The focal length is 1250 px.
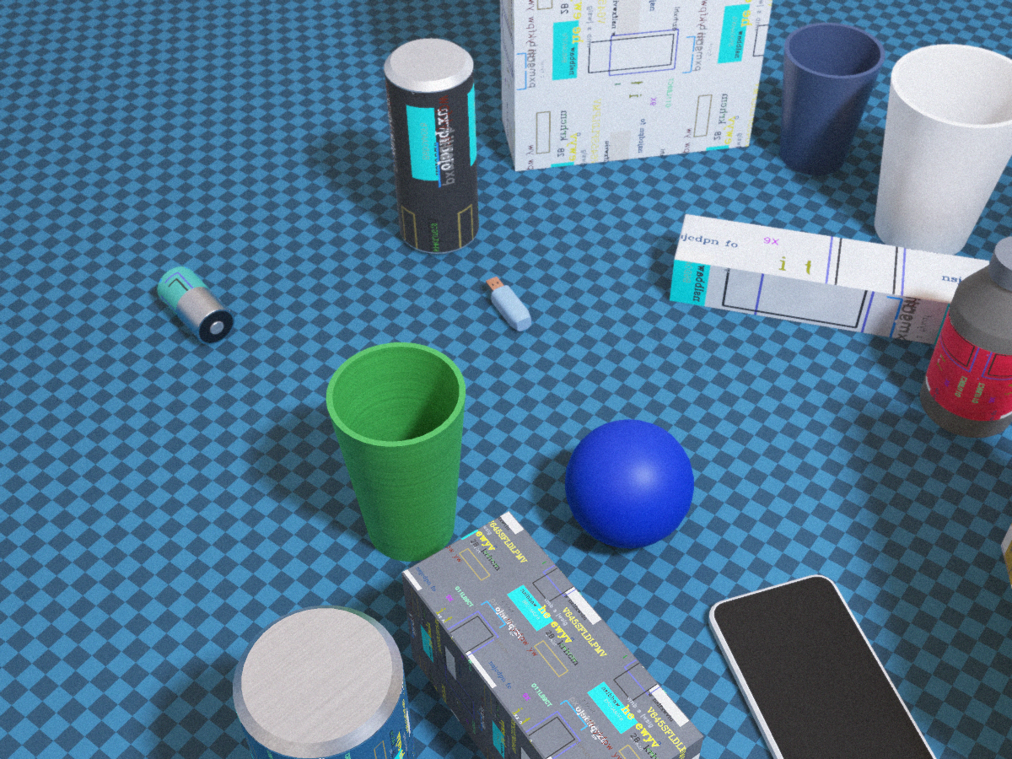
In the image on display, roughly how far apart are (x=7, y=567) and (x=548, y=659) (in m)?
0.31

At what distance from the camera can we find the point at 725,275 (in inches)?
30.11

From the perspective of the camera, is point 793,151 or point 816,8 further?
point 816,8

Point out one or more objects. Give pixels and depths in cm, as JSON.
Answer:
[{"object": "can", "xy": [433, 143], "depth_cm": 75.4}, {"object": "cup", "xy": [826, 99], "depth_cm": 82.0}]

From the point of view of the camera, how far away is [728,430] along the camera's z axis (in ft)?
2.36

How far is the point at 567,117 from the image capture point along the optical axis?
2.803 feet

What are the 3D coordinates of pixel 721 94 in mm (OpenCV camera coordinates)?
(148, -196, 860)

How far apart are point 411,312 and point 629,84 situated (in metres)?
0.22

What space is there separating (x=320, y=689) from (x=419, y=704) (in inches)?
5.42

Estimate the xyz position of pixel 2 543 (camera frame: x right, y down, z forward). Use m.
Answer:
(-0.271, 0.088, 0.673)

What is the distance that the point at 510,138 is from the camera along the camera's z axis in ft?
2.91

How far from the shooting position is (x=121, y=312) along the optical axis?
79.2 centimetres

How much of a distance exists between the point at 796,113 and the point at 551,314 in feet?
0.74

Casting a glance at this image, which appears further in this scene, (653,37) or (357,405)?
(653,37)

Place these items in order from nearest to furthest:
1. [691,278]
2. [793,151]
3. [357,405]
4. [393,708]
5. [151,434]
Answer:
[393,708]
[357,405]
[151,434]
[691,278]
[793,151]

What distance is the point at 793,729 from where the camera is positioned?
0.59m

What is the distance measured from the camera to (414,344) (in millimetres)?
619

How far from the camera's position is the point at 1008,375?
675 mm
